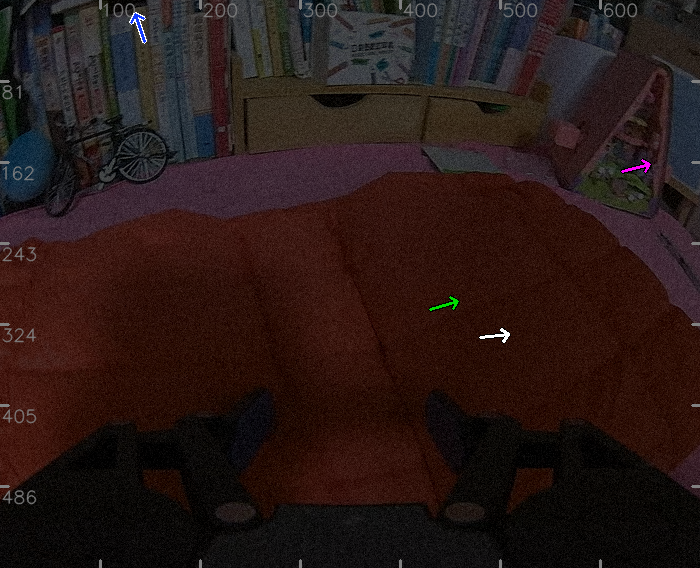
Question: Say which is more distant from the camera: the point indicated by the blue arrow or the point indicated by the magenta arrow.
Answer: The point indicated by the magenta arrow.

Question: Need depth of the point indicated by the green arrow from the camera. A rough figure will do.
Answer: 20 cm.

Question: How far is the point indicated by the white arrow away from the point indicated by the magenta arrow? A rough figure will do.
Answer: 49 cm.

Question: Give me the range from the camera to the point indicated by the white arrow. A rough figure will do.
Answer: 18 cm.

